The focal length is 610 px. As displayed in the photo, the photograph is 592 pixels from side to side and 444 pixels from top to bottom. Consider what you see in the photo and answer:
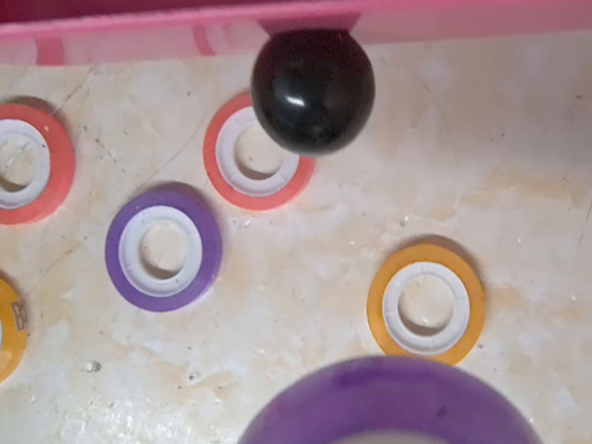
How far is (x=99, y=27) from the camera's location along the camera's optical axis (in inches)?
5.40

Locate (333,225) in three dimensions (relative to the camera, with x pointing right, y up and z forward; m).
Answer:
(0.020, -0.001, 0.292)

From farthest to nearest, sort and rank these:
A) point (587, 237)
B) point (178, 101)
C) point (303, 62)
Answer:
point (178, 101) → point (587, 237) → point (303, 62)

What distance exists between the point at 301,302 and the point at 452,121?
0.108 metres

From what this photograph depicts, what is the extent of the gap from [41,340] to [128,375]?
4.6 cm

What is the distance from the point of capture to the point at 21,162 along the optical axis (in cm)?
32.0

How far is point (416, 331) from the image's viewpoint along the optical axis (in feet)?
0.928

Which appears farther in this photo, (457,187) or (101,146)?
(101,146)

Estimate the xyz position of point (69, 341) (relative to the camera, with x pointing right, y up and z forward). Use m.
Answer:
(-0.107, -0.053, 0.315)

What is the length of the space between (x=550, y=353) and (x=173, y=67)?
0.222 meters

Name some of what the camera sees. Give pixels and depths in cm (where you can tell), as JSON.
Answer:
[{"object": "black knob", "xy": [311, 90], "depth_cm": 14.5}, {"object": "red-orange ring", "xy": [14, 161]}, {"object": "held purple ring", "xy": [385, 402]}, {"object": "yellow-orange ring", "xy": [425, 300]}]

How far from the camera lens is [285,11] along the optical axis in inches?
5.32

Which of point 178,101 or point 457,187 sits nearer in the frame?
point 457,187

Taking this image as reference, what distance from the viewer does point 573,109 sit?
271 millimetres

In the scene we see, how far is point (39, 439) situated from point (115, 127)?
146mm

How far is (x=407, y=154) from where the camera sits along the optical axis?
11.24 inches

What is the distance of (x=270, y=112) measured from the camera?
150 millimetres

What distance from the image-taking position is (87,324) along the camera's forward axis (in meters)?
0.314
